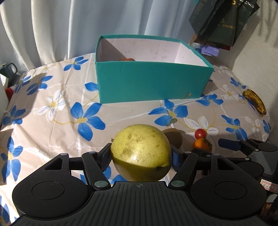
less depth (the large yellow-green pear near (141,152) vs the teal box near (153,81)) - the large yellow-green pear
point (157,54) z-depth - 44 centimeters
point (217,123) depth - 30 centimeters
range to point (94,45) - 46 centimeters
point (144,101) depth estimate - 32 centimeters
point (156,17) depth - 46 centimeters
